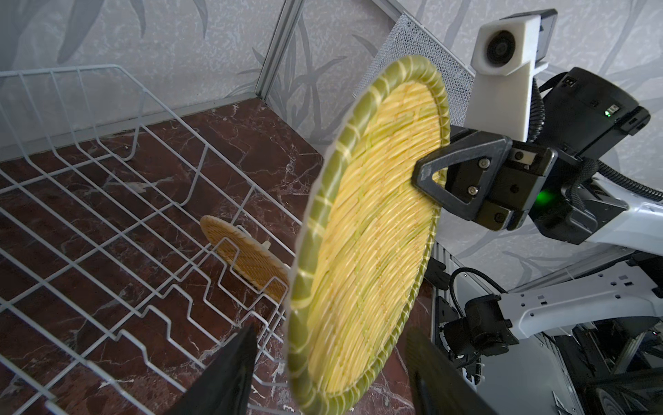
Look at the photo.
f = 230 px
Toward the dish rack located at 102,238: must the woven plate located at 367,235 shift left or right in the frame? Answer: left
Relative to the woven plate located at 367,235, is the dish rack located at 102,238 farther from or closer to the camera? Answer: farther
